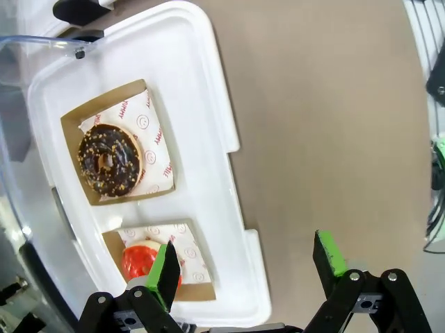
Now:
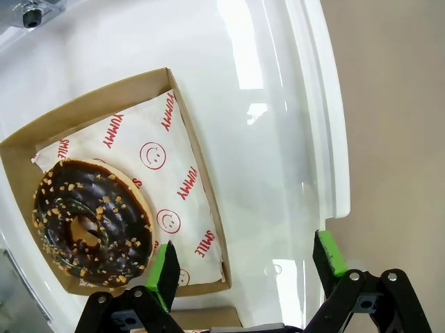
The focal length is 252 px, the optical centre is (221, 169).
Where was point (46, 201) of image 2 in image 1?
[87, 145]
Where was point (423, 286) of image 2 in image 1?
[342, 229]
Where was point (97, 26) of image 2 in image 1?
[114, 56]
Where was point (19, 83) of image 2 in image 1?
[71, 84]
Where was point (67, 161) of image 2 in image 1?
[99, 124]
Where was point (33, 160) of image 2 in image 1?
[79, 127]
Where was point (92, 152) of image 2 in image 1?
[113, 121]
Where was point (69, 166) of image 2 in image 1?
[100, 127]
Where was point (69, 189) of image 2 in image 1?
[99, 137]
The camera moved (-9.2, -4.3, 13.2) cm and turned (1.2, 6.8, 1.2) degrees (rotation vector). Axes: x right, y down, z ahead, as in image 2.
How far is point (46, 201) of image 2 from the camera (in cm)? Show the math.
Same point in image 1: (87, 145)
Lens distortion: too large to triangulate
Estimated depth ≈ 13.9 cm
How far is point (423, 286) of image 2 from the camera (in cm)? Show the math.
Same point in image 1: (342, 229)
Lens distortion: too large to triangulate
Estimated depth ≈ 18.7 cm
